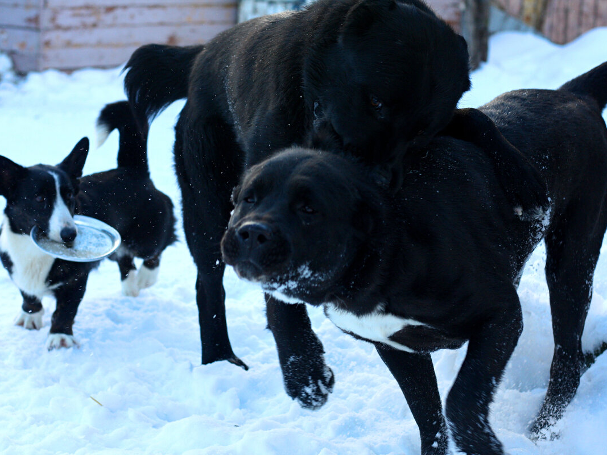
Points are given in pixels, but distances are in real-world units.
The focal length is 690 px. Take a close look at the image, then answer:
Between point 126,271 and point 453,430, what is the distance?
312 centimetres

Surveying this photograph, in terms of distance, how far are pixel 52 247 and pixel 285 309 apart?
2041 mm

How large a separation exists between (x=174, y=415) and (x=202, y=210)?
1.08 m

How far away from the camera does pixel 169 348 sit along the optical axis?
3.98 m

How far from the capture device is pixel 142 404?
10.7 feet

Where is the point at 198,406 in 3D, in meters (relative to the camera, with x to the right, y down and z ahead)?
(-0.50, 0.86, 3.31)

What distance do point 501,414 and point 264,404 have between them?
3.69 ft

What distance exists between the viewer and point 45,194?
4065 millimetres

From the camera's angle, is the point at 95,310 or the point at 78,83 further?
the point at 78,83

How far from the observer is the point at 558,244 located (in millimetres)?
3119

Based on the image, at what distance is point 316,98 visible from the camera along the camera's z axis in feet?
8.92

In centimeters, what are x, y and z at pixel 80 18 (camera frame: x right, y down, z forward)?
(-318, -298, 986)

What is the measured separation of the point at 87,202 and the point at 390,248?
2.89 m

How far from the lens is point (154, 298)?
4.74 metres

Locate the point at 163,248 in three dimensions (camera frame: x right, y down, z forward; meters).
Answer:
(-1.02, 0.16, 5.06)

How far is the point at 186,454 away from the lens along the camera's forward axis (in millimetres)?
2513

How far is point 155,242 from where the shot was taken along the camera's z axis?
4.89 meters

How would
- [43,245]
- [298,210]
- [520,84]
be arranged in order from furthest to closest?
[520,84] > [43,245] > [298,210]

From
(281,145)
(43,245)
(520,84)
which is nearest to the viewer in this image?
(281,145)

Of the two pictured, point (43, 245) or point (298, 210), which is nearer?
point (298, 210)

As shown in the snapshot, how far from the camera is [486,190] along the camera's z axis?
8.32 feet

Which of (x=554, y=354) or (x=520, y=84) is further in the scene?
(x=520, y=84)

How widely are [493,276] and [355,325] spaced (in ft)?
1.66
